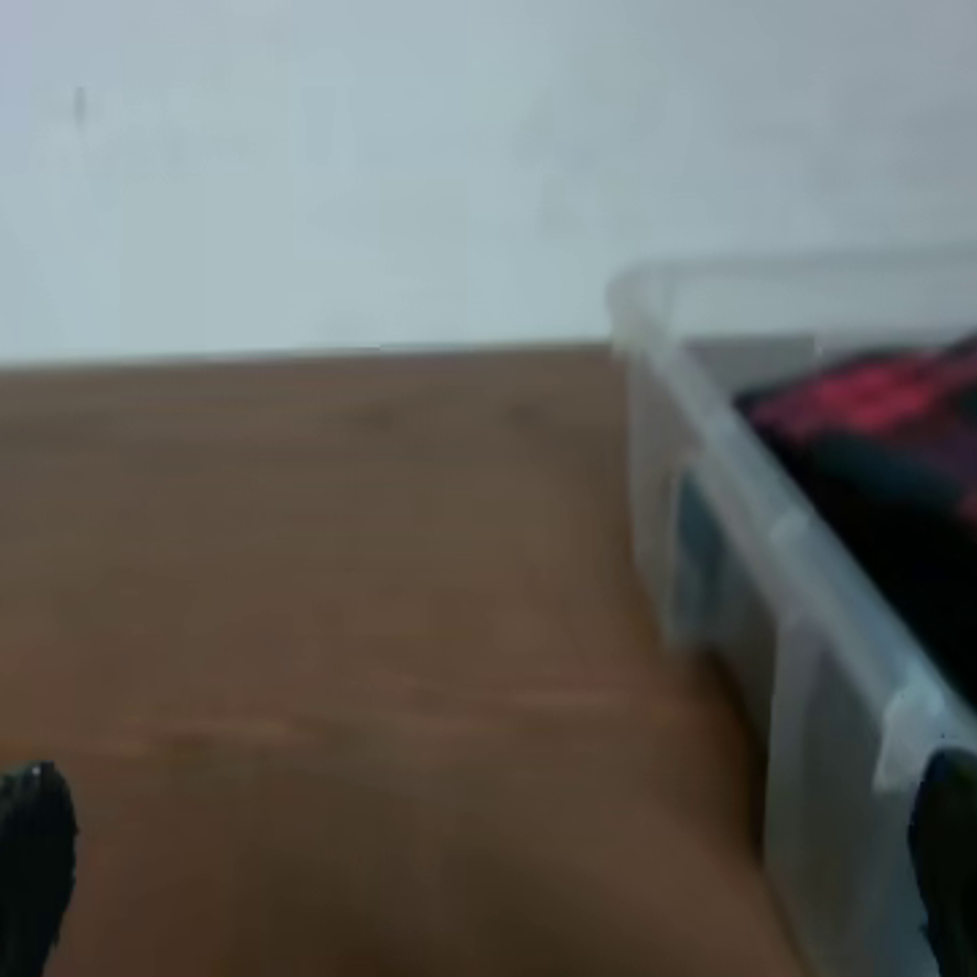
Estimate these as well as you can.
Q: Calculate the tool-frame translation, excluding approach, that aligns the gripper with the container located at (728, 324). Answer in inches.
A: right by 4.3 inches, then down by 1.2 inches
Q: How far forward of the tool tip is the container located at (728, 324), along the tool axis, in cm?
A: 29.9 centimeters
